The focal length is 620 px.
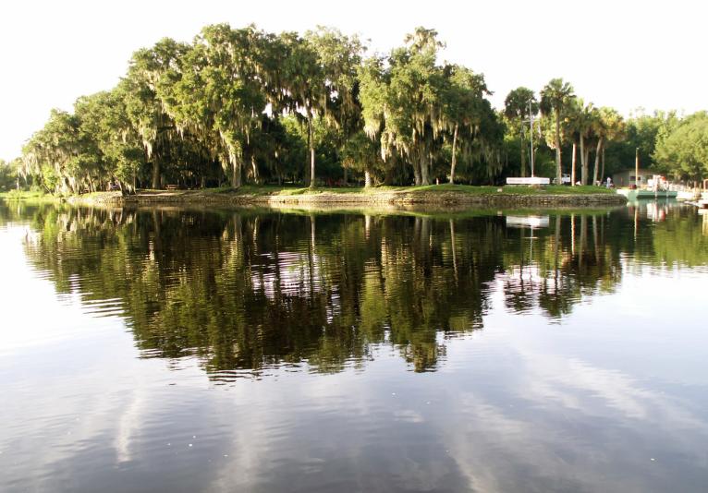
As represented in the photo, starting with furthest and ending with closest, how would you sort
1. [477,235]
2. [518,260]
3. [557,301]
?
[477,235] → [518,260] → [557,301]

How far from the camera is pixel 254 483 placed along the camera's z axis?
6.32 meters

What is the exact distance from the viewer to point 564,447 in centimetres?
700

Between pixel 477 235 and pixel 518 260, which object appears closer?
pixel 518 260

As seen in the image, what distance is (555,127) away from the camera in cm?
7488

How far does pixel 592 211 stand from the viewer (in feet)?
174

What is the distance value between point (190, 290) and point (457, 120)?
5308 centimetres

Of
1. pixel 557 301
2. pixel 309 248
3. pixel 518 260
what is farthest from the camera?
pixel 309 248

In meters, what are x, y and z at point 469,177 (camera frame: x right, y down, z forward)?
(14.43, -8.64, 77.88)

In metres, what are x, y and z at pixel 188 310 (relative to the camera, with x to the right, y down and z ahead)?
(-3.76, 1.46, 14.09)

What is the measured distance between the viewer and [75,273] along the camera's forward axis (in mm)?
20203

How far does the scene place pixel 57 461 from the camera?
6891 millimetres

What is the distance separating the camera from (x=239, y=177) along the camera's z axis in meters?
77.1

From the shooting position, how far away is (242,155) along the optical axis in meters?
74.6

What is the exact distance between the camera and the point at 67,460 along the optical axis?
692 cm

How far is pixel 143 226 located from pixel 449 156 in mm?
45079

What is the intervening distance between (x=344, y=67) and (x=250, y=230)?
40.9 meters

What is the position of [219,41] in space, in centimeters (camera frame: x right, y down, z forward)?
(-1496, -2287, 6906)

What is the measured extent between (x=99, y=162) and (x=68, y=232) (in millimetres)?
47070

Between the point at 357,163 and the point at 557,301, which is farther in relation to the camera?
the point at 357,163

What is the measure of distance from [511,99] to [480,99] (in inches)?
416

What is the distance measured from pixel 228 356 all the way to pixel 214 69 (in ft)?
202

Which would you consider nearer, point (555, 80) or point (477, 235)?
point (477, 235)
